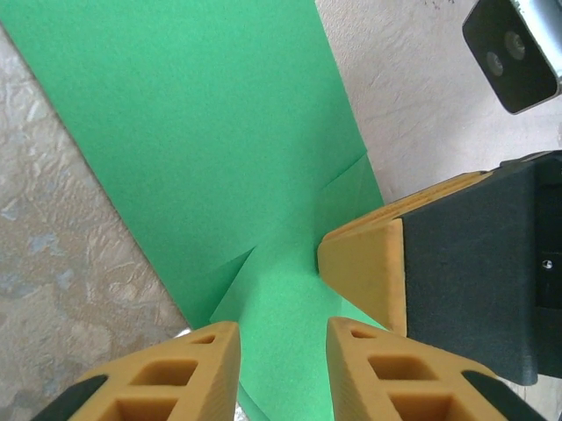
> Distance from the end of the fingers to the green paper at (202, 140), please. I need it in mm. A rough figure will do.
about 60 millimetres
